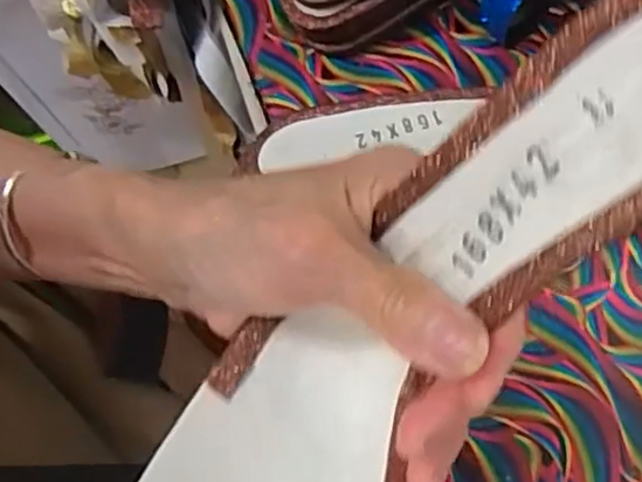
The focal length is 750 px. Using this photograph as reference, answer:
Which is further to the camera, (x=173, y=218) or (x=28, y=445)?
(x=28, y=445)

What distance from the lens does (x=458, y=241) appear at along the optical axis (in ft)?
0.71

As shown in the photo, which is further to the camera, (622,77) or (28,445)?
(28,445)

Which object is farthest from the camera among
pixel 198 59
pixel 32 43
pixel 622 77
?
pixel 32 43

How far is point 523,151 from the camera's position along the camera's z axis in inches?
7.90

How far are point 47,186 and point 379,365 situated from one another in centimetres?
15.8

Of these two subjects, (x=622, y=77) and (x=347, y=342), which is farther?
(x=347, y=342)

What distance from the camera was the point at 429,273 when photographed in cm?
22.2

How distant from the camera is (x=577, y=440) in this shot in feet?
1.06

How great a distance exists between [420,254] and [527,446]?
0.15 metres

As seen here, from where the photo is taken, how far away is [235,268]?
0.749ft

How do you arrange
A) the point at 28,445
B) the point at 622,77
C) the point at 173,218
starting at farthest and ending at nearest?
the point at 28,445
the point at 173,218
the point at 622,77

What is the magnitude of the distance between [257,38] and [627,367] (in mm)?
282

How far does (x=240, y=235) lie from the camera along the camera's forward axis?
0.23 metres

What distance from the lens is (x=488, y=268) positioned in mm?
208

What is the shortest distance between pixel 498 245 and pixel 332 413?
0.09 meters

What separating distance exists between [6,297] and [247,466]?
0.30m

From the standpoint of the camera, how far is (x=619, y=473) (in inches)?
12.29

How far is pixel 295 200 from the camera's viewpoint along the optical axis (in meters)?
0.23

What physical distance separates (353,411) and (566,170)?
11.0cm

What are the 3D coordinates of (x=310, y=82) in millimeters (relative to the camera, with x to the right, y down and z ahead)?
(-3, -88, 436)

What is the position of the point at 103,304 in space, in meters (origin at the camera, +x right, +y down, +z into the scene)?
(-0.128, 0.040, 0.473)

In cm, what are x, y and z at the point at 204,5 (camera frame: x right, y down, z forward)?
(-7.9, -16.5, 56.3)
